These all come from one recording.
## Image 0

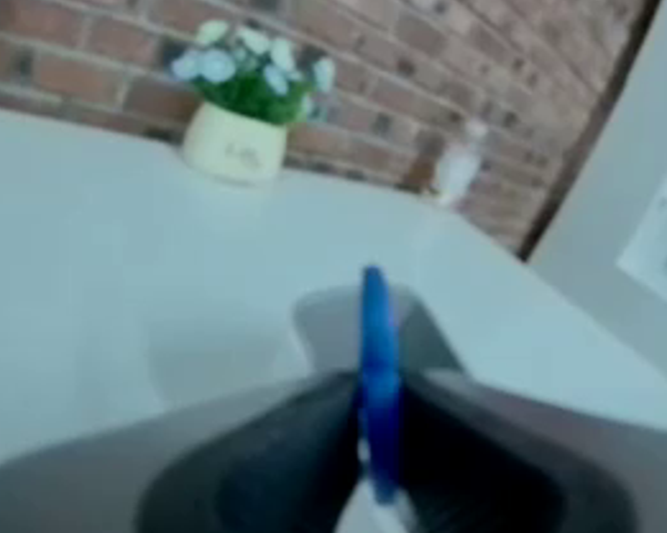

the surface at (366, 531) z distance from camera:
0.129 meters
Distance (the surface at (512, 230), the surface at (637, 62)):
0.656 meters
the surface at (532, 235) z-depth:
1.221 meters
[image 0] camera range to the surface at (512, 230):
1.119 meters
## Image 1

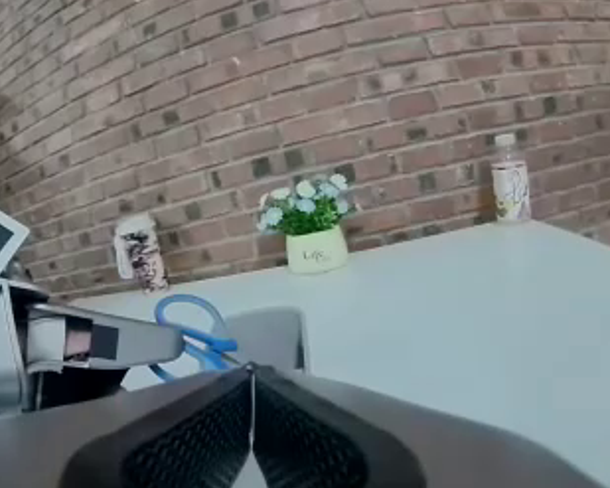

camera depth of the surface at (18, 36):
0.534 meters
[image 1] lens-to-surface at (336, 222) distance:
0.579 meters
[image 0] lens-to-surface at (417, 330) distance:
0.213 meters
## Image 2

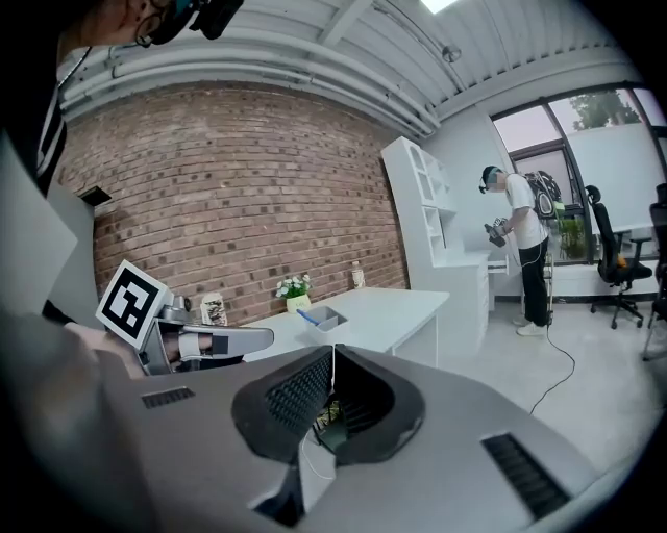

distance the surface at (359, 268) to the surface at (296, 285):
0.439 meters
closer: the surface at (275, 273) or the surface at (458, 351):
the surface at (275, 273)
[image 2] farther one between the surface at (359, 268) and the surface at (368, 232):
the surface at (368, 232)
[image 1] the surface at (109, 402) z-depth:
0.071 meters
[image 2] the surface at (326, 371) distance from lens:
0.095 meters
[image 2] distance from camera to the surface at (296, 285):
0.765 meters
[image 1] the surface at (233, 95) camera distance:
0.602 meters
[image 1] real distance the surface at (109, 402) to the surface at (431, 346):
0.316 meters
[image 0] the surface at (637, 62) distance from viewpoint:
0.824 meters
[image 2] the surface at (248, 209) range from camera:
0.762 meters
